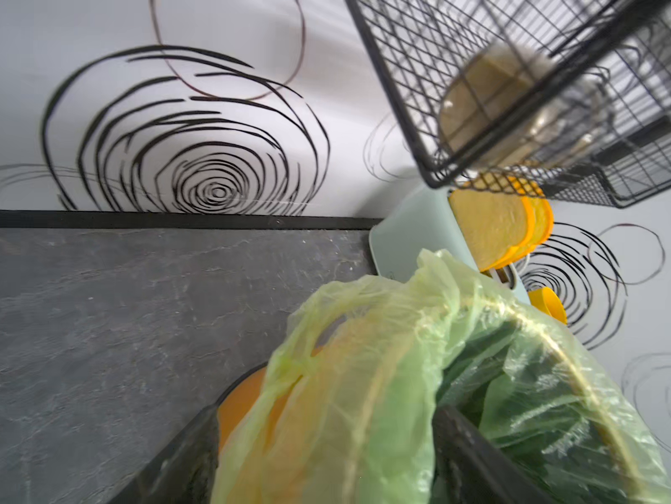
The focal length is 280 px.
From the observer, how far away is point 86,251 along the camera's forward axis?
0.945 ft

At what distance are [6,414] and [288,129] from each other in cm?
35.3

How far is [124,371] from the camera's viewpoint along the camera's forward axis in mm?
266

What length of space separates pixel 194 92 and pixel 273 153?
113 millimetres

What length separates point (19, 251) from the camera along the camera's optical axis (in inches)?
10.25

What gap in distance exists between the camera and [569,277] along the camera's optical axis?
71.6cm

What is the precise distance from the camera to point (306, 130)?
344 mm

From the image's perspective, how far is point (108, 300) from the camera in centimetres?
28.1

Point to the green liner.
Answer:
(361, 370)

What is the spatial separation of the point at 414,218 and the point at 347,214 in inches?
6.07

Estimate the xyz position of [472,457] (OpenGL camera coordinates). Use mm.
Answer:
(34, -48, -71)

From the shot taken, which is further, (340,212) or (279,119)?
(340,212)

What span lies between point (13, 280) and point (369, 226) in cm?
48.0

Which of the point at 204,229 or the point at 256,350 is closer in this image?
the point at 256,350

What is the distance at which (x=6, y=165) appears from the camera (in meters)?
0.25

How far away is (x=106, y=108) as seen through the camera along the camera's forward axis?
0.805 ft

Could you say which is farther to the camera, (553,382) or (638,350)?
(638,350)

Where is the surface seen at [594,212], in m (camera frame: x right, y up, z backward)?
(0.602, 0.086, -0.675)
